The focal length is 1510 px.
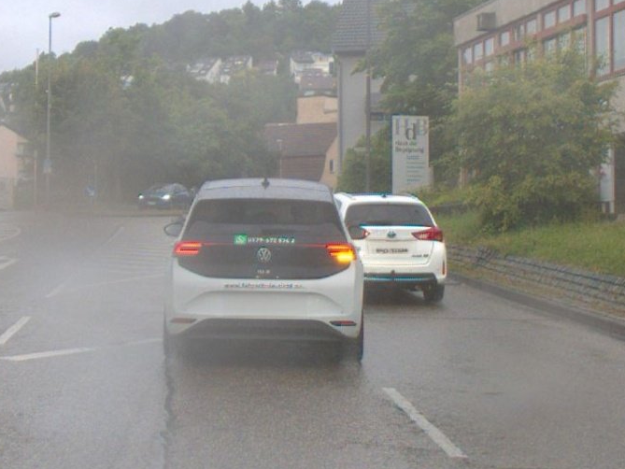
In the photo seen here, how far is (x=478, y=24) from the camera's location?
4931 cm

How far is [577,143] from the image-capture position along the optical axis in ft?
90.9

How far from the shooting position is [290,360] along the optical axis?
42.4ft

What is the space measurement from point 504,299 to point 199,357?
809 cm

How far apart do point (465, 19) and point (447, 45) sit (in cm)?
280

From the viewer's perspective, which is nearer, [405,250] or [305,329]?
[305,329]

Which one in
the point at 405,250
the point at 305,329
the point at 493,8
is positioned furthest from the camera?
the point at 493,8

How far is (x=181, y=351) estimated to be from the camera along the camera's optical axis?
40.6ft

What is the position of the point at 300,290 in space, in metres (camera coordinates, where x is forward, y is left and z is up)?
(12.38, 0.10, -0.43)

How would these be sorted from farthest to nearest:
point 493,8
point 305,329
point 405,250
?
point 493,8 → point 405,250 → point 305,329

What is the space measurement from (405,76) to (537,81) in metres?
31.8

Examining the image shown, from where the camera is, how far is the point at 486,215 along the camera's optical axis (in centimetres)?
2882

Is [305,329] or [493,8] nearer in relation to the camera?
[305,329]

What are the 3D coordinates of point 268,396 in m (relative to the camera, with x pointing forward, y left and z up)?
(12.36, 0.36, -1.26)

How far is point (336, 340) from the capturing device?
12470 millimetres

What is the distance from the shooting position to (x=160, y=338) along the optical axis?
14.8 m

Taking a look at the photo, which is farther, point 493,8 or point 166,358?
point 493,8

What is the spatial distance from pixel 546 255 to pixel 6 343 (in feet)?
36.4

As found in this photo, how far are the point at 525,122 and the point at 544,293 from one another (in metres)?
7.49

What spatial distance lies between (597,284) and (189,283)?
8834 millimetres

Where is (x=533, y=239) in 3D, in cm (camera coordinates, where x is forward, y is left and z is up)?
(2474, -359, -8)

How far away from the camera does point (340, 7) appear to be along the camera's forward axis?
74658mm

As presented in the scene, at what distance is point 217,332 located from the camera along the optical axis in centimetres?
1236
